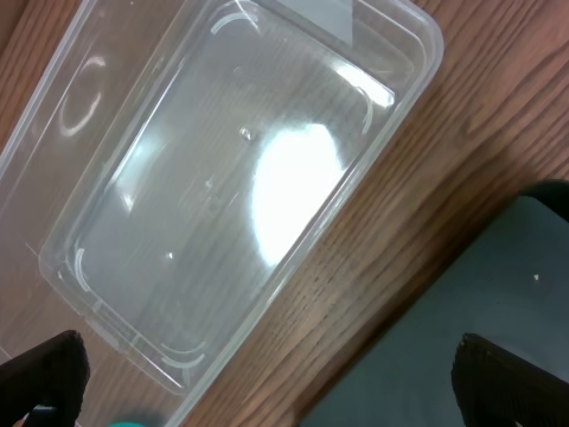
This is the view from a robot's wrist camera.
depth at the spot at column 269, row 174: 29.9 cm
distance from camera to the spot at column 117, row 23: 31.8 cm
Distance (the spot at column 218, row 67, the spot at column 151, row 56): 6.1 cm
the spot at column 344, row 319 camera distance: 30.0 cm
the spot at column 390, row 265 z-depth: 29.0 cm
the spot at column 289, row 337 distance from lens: 30.8 cm
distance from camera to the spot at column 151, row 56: 31.3 cm
